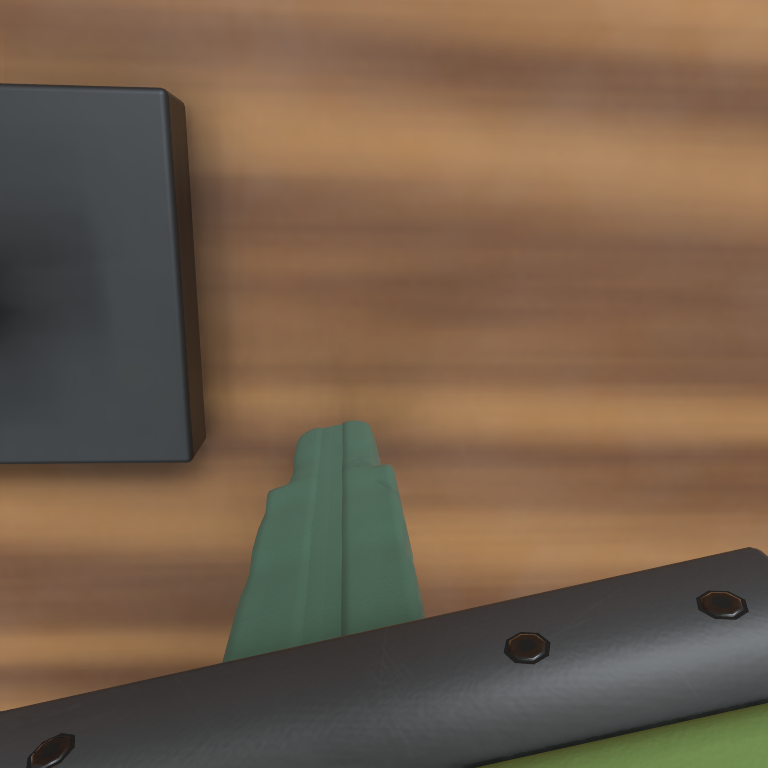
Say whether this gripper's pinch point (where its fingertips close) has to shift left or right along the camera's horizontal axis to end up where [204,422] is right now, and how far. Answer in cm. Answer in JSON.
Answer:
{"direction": "left", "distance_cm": 4.4}

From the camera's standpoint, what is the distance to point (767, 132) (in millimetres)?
184

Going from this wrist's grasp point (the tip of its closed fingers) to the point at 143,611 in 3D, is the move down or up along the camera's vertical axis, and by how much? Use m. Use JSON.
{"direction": "down", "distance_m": 0.055}

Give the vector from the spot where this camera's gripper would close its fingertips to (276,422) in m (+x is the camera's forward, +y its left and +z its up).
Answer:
(0.015, 0.022, 0.011)

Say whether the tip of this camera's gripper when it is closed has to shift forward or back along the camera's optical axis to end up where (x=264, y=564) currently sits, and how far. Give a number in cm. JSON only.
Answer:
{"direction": "back", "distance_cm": 7.1}

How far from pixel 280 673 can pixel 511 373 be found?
0.474 ft

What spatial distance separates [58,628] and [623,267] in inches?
8.71

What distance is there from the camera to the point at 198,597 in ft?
0.70

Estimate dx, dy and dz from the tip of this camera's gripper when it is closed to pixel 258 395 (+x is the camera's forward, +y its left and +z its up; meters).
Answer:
(0.012, 0.027, 0.020)

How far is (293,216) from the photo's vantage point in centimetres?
18.2

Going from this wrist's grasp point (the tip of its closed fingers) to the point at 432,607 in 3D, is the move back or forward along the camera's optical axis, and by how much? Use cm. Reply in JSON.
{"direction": "forward", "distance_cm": 3.6}

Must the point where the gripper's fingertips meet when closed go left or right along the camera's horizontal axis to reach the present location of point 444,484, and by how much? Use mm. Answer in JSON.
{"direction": "right", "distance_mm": 33}

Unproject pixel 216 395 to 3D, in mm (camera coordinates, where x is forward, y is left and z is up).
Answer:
(195, 52, -4)

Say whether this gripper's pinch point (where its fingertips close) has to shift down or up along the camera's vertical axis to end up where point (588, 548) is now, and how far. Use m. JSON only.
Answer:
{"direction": "down", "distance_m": 0.034}

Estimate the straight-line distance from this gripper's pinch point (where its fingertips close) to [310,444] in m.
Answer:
0.02

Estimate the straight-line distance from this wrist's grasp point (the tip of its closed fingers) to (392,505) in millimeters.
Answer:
61

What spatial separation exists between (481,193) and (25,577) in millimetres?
192

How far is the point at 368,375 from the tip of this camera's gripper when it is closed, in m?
0.03

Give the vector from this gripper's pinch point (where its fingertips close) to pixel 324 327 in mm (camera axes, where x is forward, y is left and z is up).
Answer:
(8, 6, 40)

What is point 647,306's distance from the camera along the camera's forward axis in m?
0.20
